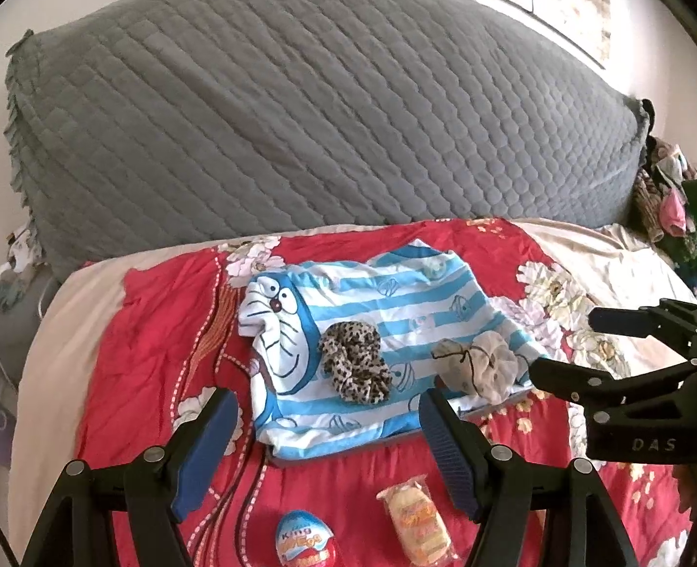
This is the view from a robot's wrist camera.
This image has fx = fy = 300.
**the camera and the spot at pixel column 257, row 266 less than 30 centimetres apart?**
No

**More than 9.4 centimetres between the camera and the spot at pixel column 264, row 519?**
Yes

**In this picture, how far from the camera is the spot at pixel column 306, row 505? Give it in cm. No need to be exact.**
About 23 centimetres

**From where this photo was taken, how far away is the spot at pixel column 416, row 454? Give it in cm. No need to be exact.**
About 27 centimetres

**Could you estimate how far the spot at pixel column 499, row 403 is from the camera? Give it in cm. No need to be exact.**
About 27 centimetres

